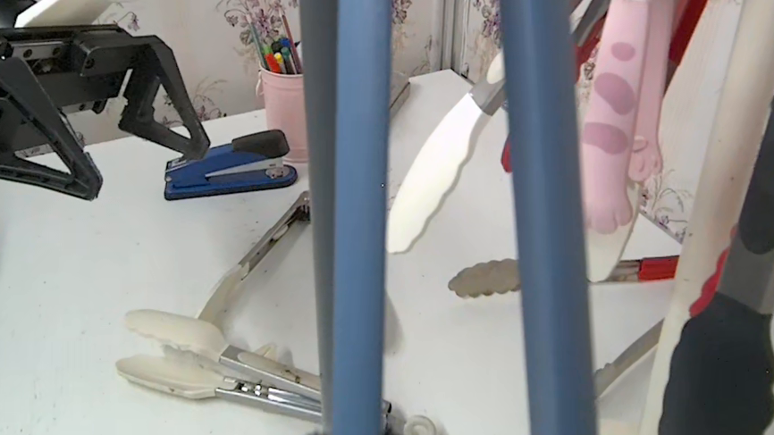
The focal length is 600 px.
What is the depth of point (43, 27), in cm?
35.6
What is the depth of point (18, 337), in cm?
53.7
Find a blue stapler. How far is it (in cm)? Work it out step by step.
Pixel: (243, 165)
Endpoints: (165, 172), (280, 158)
Size in the image = √((280 - 165)² + (172 - 158)²) = 116 px
Actual size ≈ 13.5 cm
Depth = focal length × actual size / size in the image = 600 × 13.5 / 116 = 69.8 cm
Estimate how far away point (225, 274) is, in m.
0.557
